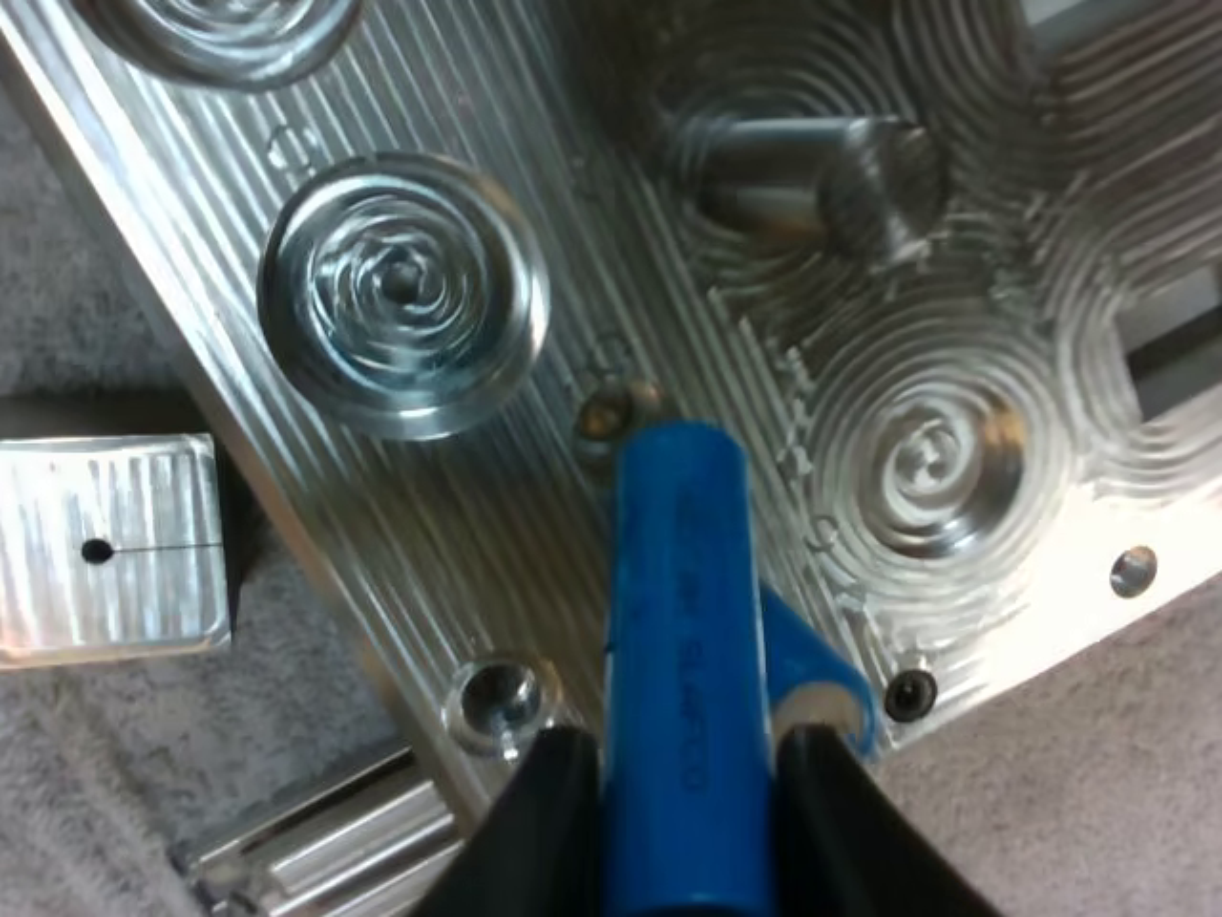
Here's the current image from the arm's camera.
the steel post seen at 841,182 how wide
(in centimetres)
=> Approx. 1.6 centimetres.
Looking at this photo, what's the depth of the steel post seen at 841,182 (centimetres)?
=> Approx. 13.4 centimetres.
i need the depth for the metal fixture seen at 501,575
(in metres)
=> Approx. 0.182 metres.
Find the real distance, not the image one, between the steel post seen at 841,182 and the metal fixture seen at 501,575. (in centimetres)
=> Approx. 8.2 centimetres.
